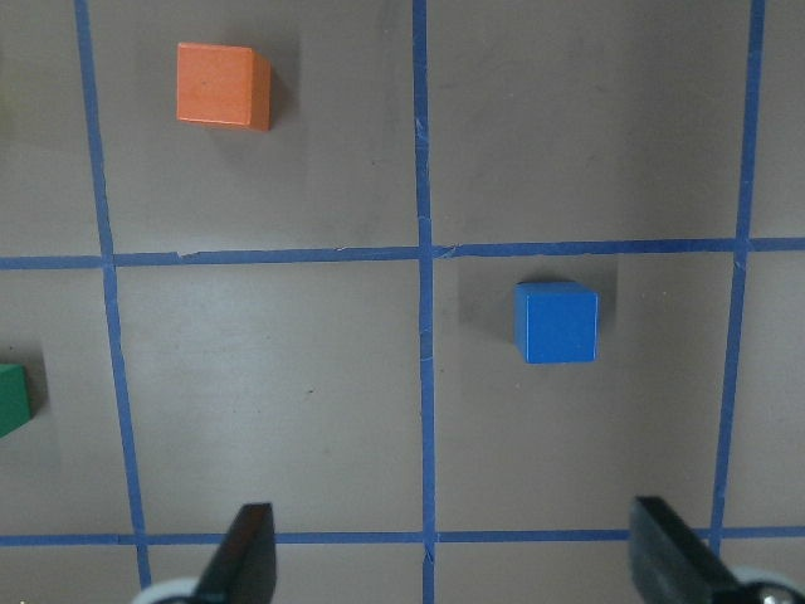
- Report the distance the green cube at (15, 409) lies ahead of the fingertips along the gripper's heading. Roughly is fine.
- 12in
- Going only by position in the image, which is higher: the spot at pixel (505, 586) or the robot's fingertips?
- the robot's fingertips
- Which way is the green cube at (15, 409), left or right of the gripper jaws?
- left
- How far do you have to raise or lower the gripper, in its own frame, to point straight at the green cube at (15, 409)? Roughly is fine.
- down 2in
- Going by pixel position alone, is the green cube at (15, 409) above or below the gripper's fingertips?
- above
